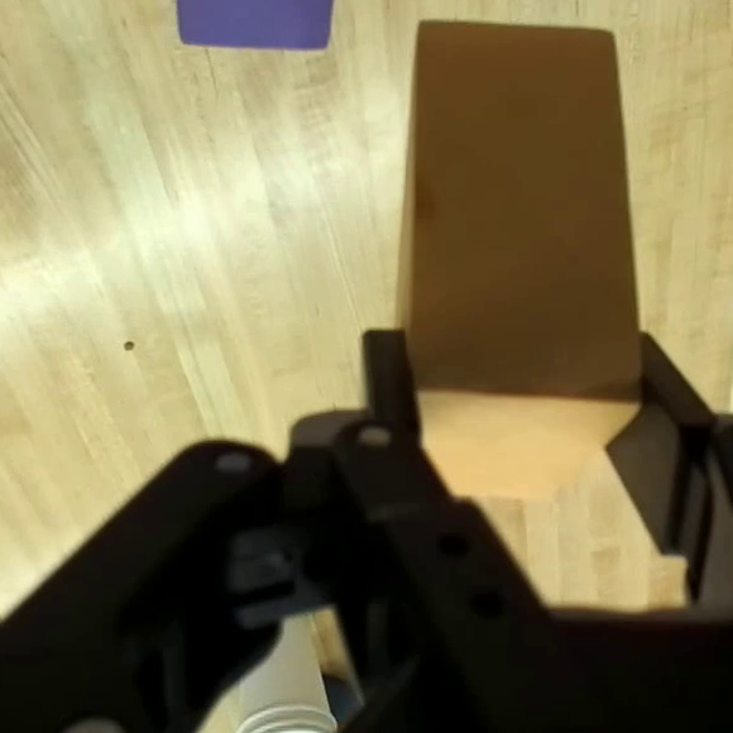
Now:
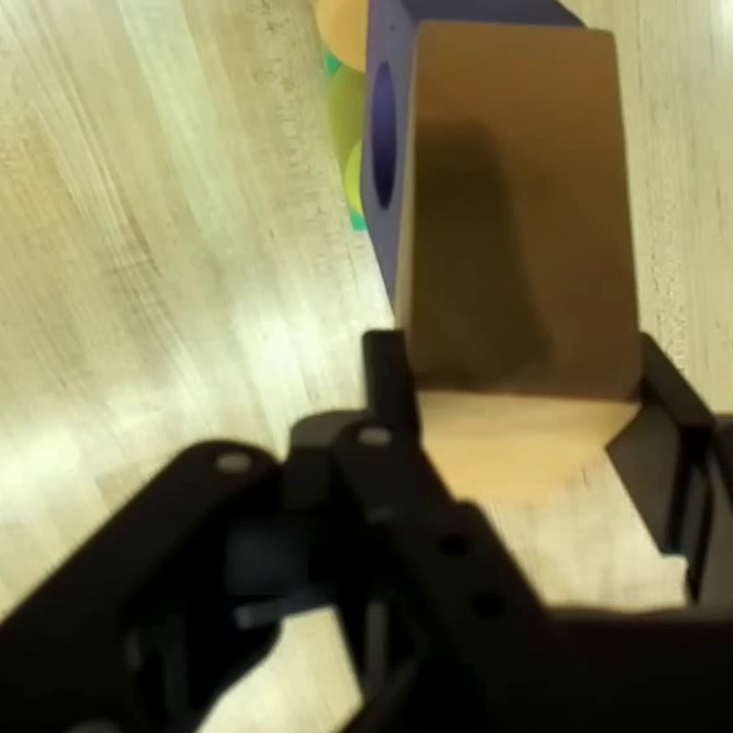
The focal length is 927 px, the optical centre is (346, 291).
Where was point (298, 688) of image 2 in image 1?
hidden
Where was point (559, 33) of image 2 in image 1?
moved
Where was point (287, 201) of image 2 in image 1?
out of view
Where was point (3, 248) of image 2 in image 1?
out of view
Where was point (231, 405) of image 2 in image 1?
[90, 204]
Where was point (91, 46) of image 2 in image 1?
out of view
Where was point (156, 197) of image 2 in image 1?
out of view
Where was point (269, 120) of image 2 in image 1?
out of view
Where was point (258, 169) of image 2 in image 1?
out of view
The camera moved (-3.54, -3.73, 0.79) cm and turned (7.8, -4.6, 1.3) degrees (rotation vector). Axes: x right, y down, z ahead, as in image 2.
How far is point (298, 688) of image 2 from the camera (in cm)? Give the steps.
Match in image 1: hidden, so can't triangulate
Depth ~ 62.0 cm
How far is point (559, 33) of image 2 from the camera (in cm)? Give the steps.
Match in image 1: it moved, so can't triangulate
Depth ~ 17.5 cm
